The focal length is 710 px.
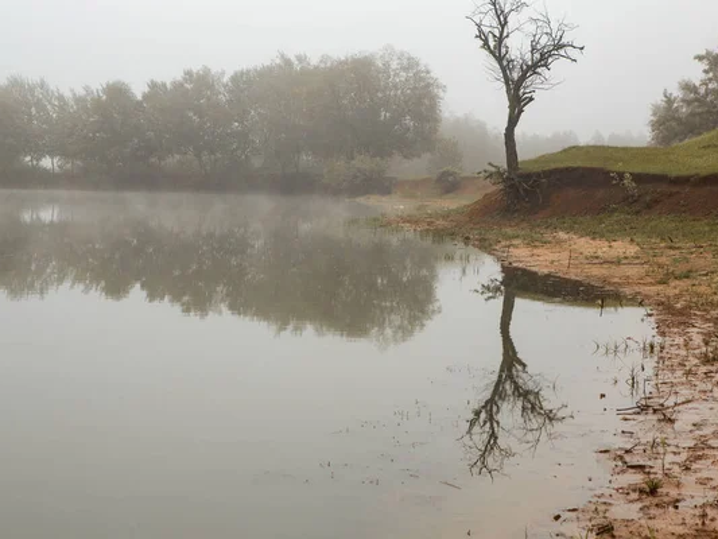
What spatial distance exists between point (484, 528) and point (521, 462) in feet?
5.32

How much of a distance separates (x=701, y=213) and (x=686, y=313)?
16.4 meters

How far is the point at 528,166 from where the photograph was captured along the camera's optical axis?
41.5 metres

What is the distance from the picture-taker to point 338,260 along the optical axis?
1007 inches

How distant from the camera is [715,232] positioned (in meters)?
25.8

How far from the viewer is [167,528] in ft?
21.0

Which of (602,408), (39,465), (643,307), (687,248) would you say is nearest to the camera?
(39,465)

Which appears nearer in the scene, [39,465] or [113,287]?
[39,465]

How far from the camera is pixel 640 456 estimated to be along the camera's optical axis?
7.86 metres

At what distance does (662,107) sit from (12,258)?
6004 cm

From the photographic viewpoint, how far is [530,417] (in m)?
9.40

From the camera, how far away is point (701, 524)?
6154 millimetres

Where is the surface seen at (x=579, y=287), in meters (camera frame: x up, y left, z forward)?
(-0.48, -5.83, 18.90)

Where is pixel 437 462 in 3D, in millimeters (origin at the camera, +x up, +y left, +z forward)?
(-2137, -863, 7898)

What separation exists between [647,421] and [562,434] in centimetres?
117

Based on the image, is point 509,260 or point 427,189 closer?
point 509,260

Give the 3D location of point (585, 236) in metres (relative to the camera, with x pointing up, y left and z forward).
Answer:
(1.36, -9.29, 29.40)

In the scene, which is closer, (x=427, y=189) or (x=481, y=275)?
(x=481, y=275)

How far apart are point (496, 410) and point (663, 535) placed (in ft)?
12.3

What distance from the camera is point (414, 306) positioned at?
17.4m

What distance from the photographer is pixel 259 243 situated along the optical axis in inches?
1244

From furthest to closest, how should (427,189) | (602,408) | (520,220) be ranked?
(427,189)
(520,220)
(602,408)

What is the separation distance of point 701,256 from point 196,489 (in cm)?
1877
